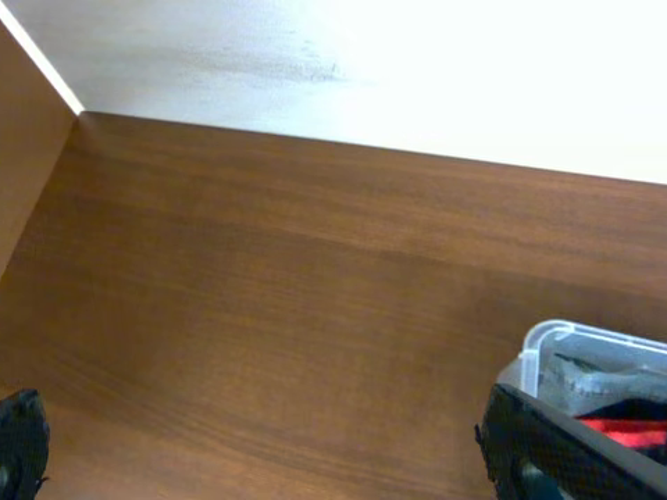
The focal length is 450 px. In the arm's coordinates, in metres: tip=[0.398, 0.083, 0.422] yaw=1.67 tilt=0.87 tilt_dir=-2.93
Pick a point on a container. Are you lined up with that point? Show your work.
Container: pixel (616, 352)
Spot straight below the gripper: (324, 440)
Error right in the picture ~ 0.249 m
Error up in the picture ~ 0.067 m
Picture right, in the arm's axes = (cos(yaw), sin(yaw)) = (cos(1.67), sin(1.67)) = (-0.099, 0.995)
Picture up, in the arm's axes = (-sin(yaw), cos(yaw)) = (-0.995, -0.099)
Move = error right * picture right + error up * picture up = 0.249 * (-0.099, 0.995) + 0.067 * (-0.995, -0.099) = (-0.091, 0.241) m
New position = tip + move = (0.398, 0.083) + (-0.091, 0.241) = (0.307, 0.324) m
Distance to move = sqrt((-0.091)**2 + 0.241**2) = 0.258 m
Lined up (within 0.02 m)? 0.258 >= 0.02, so no
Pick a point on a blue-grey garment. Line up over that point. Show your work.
Blue-grey garment: pixel (581, 389)
Spot straight below the gripper: (324, 440)
Error right in the picture ~ 0.225 m
Error up in the picture ~ 0.039 m
Picture right, in the arm's axes = (cos(yaw), sin(yaw)) = (cos(1.67), sin(1.67)) = (-0.099, 0.995)
Picture up, in the arm's axes = (-sin(yaw), cos(yaw)) = (-0.995, -0.099)
Move = error right * picture right + error up * picture up = 0.225 * (-0.099, 0.995) + 0.039 * (-0.995, -0.099) = (-0.061, 0.220) m
New position = tip + move = (0.398, 0.083) + (-0.061, 0.220) = (0.337, 0.303) m
Distance to move = sqrt((-0.061)**2 + 0.220**2) = 0.228 m
Lined up to begin with (within 0.02 m)? 0.228 >= 0.02, so no
